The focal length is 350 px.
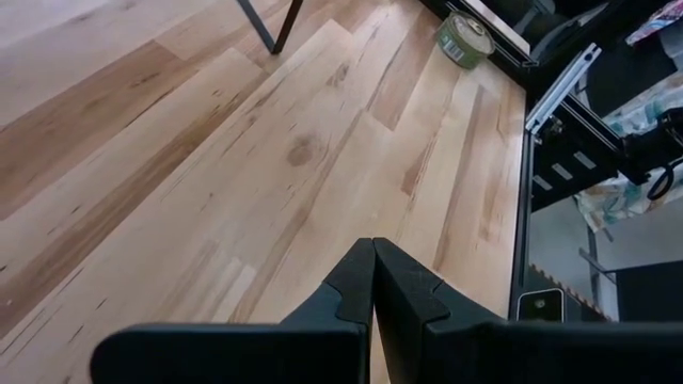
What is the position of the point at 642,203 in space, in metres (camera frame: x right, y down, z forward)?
(2.000, 0.055, 2.287)

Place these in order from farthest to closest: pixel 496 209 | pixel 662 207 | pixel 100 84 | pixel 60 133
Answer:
pixel 662 207, pixel 496 209, pixel 100 84, pixel 60 133

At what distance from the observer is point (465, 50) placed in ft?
1.64

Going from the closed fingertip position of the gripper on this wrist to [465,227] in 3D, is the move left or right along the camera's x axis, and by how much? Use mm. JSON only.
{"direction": "right", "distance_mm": 117}

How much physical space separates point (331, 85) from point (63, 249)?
0.27m

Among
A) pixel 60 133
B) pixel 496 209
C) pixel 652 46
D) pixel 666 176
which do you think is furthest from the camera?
pixel 652 46

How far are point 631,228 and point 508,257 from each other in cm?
264.2

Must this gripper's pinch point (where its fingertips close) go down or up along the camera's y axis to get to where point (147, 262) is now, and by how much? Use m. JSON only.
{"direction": "down", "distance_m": 0.022}

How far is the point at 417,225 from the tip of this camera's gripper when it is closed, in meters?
0.23

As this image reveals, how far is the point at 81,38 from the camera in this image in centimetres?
25.3

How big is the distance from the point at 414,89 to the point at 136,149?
319mm

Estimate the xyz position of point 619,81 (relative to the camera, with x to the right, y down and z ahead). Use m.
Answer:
(2.401, -0.989, 2.980)

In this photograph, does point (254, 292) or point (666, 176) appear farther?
point (666, 176)

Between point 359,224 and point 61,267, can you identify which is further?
point 359,224

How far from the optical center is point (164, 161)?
0.795ft

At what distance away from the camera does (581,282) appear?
2.00m

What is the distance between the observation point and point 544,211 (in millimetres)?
2140

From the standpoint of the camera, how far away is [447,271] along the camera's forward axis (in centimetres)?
32.2

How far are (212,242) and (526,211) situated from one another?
1.209 feet

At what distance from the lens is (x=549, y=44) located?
58.3 centimetres

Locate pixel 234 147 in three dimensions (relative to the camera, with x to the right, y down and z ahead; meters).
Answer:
(-0.087, -0.037, 0.274)

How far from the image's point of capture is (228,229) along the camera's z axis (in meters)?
0.24

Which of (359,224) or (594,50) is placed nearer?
(359,224)

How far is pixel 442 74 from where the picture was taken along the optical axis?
482mm

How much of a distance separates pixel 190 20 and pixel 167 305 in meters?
0.25

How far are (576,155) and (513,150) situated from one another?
9.58 inches

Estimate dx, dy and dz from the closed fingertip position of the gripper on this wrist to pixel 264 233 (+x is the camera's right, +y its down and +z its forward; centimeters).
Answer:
(-6.9, 0.9, 14.4)
